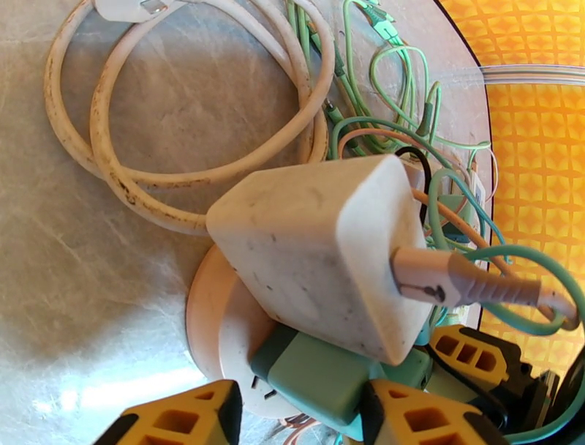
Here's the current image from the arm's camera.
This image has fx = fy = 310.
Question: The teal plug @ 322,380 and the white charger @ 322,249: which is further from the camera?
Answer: The teal plug

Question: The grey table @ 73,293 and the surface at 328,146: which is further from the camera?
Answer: The surface at 328,146

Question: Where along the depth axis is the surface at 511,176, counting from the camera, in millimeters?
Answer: 569 millimeters

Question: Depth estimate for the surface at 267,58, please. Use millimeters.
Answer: 138 millimeters

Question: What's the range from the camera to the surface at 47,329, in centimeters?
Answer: 8.0 centimeters

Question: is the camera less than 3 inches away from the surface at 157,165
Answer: Nope

